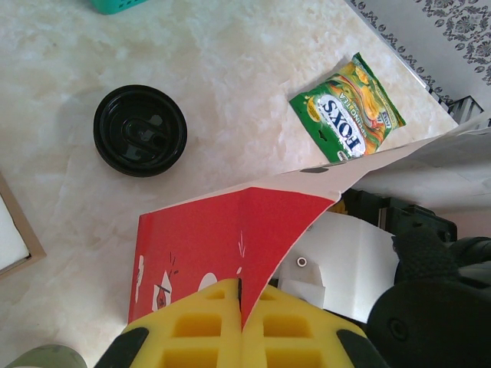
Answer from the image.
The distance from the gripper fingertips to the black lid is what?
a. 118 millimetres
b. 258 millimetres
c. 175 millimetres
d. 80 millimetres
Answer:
b
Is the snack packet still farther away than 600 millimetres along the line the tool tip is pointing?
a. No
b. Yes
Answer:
a
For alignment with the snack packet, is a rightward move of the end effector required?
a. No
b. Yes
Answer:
b
